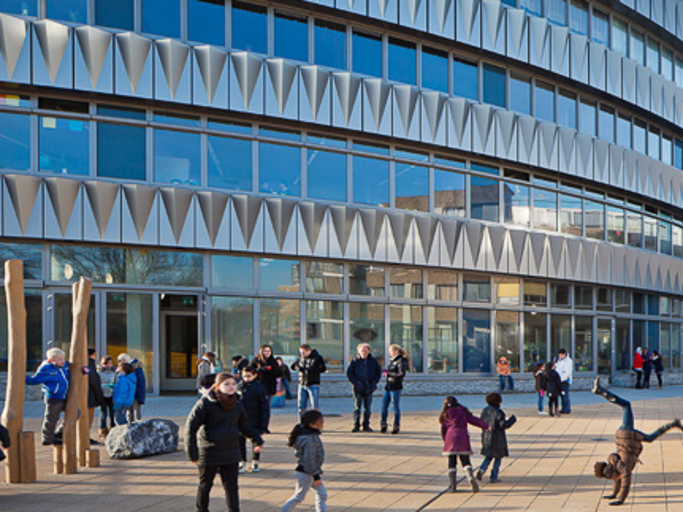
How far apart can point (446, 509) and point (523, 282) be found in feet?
69.1

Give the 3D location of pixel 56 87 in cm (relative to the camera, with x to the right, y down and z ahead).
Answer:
(-729, -430, 2248)

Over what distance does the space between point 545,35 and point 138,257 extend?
1608cm

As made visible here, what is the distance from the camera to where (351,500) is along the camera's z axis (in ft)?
36.9

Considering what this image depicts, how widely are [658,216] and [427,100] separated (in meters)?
14.6

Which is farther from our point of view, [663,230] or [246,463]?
[663,230]

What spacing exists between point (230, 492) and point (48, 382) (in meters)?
5.65

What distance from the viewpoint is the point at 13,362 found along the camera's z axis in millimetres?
12045

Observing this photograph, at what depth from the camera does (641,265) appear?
3515cm

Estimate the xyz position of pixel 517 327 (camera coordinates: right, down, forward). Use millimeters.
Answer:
(6287, 2548, 30990)

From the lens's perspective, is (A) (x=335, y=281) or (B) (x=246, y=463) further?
(A) (x=335, y=281)

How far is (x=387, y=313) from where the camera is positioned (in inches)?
1097

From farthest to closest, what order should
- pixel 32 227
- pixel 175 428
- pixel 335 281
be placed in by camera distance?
pixel 335 281
pixel 32 227
pixel 175 428

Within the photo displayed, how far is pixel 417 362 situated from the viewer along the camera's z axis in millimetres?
28466

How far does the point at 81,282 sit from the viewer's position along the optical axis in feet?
45.0

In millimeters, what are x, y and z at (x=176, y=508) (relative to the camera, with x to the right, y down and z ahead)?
(-1974, 3023, 10626)

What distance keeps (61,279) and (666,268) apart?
84.0 ft

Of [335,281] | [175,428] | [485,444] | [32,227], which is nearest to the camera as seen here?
[485,444]

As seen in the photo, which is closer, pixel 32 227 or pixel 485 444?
pixel 485 444

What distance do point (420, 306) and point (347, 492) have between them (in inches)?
668

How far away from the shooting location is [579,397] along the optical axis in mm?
29807

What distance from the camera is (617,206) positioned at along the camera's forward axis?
112ft

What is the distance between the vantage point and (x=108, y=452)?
14333 mm
